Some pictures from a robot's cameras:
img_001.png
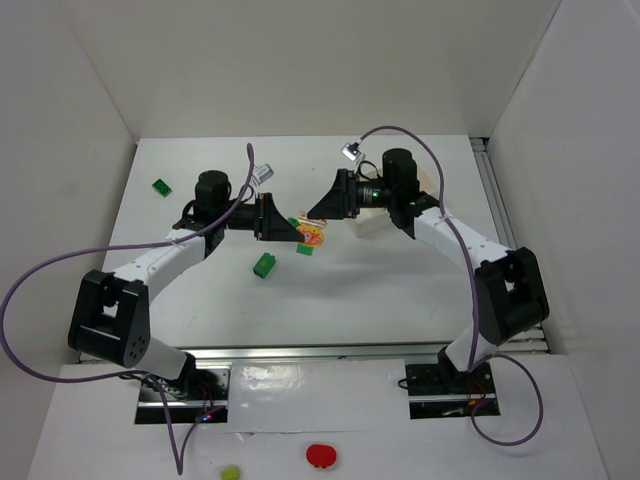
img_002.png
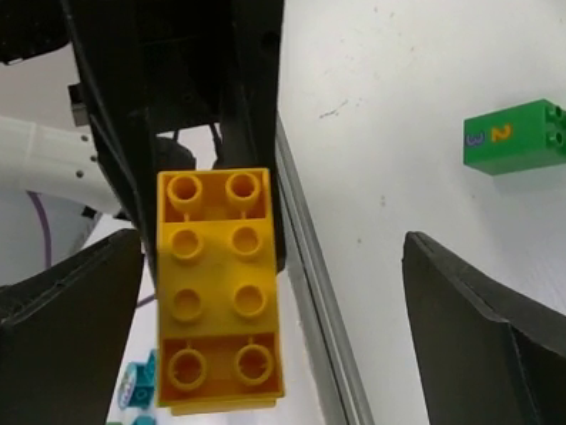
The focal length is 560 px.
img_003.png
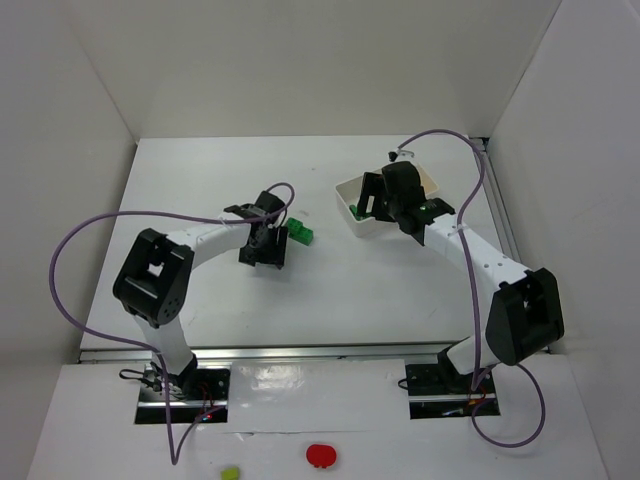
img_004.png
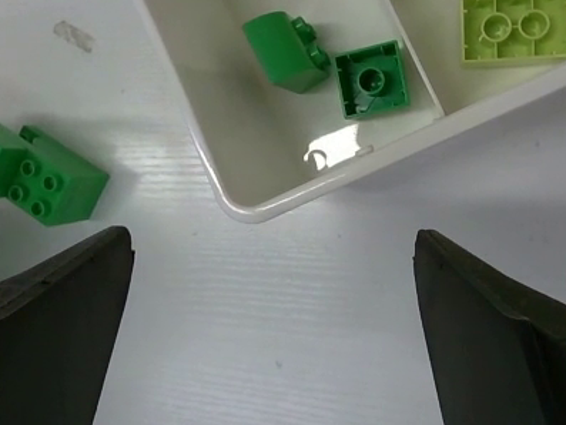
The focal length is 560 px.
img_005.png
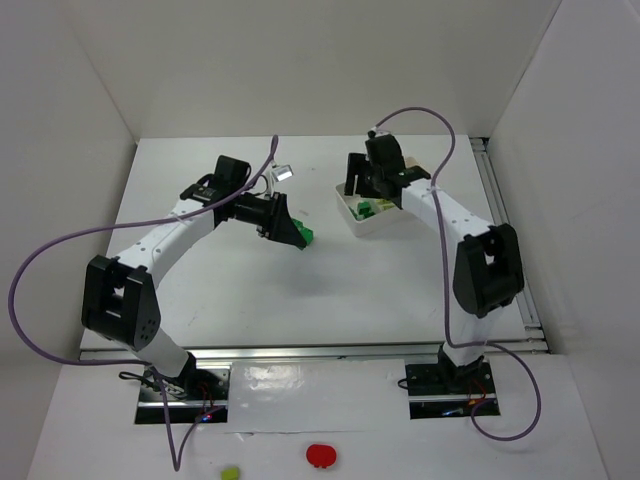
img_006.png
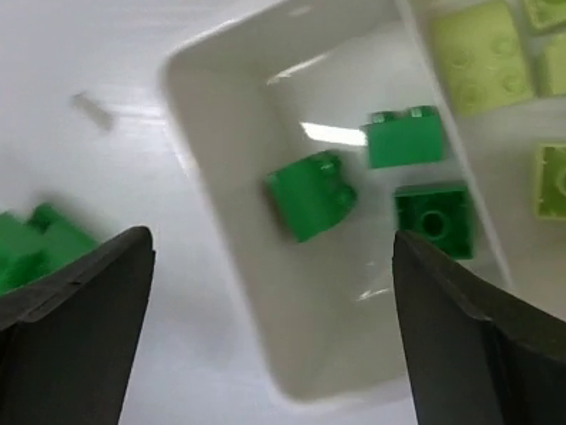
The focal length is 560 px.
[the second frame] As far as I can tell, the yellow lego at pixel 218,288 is 14.7 cm from the camera.
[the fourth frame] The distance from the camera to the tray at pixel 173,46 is 22.4 cm.
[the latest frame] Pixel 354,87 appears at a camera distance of 26.4 cm.
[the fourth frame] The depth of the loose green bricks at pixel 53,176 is 29.9 cm.
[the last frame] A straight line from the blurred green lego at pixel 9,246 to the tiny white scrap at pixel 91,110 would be 8.4 cm long.
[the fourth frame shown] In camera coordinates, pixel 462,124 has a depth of 19.0 cm.
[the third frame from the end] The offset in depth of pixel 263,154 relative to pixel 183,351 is -7.3 cm.
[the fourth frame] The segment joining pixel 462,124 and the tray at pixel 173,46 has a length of 11.8 cm.
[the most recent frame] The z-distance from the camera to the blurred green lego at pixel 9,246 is 26.9 cm.
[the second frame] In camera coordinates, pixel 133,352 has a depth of 81.4 cm.
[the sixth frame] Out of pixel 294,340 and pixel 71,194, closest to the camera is pixel 294,340.
